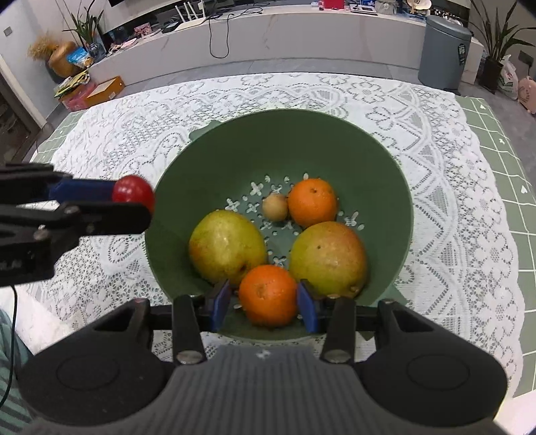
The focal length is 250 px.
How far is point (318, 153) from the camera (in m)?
0.23
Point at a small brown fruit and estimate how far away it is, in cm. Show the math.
Location: (275, 207)
Edges: (275, 193), (275, 222)
Size in pixels = 222 - 193 = 29 px
Actual size ≈ 2.8 cm
Depth = focal length × actual size / size in pixels = 250 × 2.8 / 29 = 24.1 cm
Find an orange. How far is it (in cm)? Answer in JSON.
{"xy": [268, 295], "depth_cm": 13.9}
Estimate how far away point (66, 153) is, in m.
0.44
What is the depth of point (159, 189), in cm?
19.6
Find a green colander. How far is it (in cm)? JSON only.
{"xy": [395, 187], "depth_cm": 16.9}
